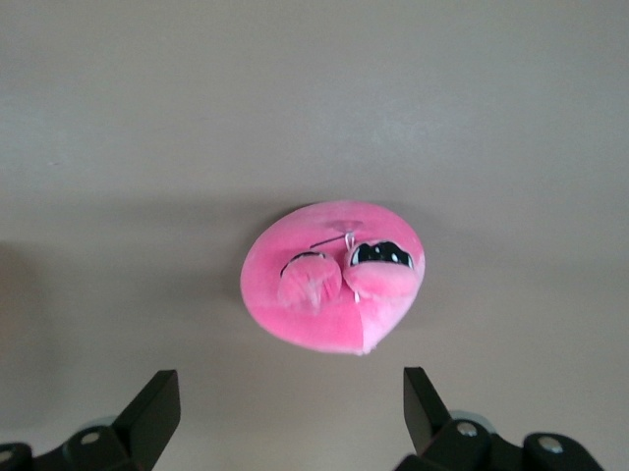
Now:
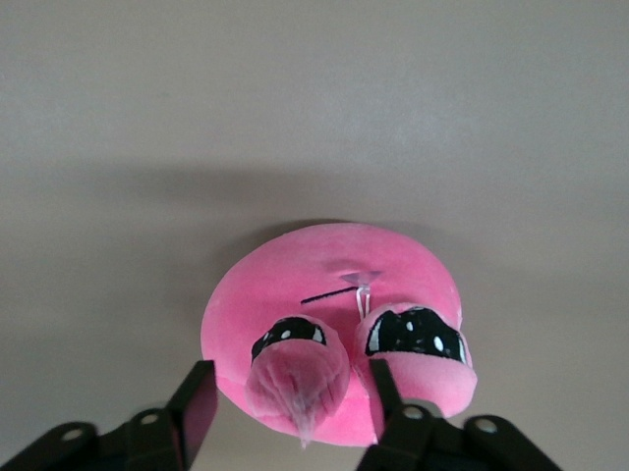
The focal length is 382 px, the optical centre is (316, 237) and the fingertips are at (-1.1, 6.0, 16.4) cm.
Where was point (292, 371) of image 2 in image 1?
[306, 270]
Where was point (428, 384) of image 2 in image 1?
[386, 277]
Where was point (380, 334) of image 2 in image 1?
[359, 255]
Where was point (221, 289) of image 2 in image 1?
[254, 248]
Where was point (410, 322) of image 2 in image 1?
[377, 247]
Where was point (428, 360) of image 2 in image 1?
[386, 264]
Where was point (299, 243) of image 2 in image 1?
[306, 214]
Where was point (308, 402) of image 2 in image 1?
[316, 284]
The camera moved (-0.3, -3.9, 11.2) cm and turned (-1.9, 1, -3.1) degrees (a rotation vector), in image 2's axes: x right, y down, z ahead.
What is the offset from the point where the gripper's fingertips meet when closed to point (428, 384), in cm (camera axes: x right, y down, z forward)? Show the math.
Same point in image 1: (386, 277)
Lens distortion: small
Corrected for the turn = (386, 277) rotated by (1.9, -1, 3.1) degrees = (377, 268)
Shift in y = 268 - 384 = -116 px
Pixels from centre = 268 - 237 = 31 px
Depth = (focal length * move down - pixels from centre * move ahead) / shift = (382 * (-3.9) - 31 * 11.2) / (-116) = (-1489.8 - 347.2) / (-116) = -1837 / (-116) = 15.8 cm
Right of the camera = (x - centre x) * depth / focal length = (428 - 316) * 15.8 / 382 = 4.6 cm
Down from the camera = (y - centre y) * depth / focal length = (384 - 237) * 15.8 / 382 = 6.1 cm
From the fingertips = (right, down, depth) - fingertips = (4.6, 6.1, 15.8) - (-1.1, 6.0, 16.4) = (5.7, 0.1, -0.6) cm
Between the fingers? no
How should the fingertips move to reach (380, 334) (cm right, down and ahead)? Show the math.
Same point in image 1: (359, 255)
Lens distortion: small
Corrected for the turn = (359, 255) rotated by (1.9, -1, 3.1) degrees = (352, 244)
Shift in y = 244 - 334 = -90 px
Pixels from centre = 244 - 237 = 7 px
Depth = (focal length * move down - pixels from centre * move ahead) / shift = (382 * (-3.9) - 7 * 11.2) / (-90) = (-1489.8 - 78.4) / (-90) = -1568.2 / (-90) = 17.4 cm
Right of the camera = (x - centre x) * depth / focal length = (380 - 316) * 17.4 / 382 = 2.9 cm
Down from the camera = (y - centre y) * depth / focal length = (334 - 237) * 17.4 / 382 = 4.4 cm
From the fingertips = (right, down, depth) - fingertips = (2.9, 4.4, 17.4) - (-1.1, 6.0, 16.4) = (4.0, -1.6, 1.0) cm
Between the fingers? maybe
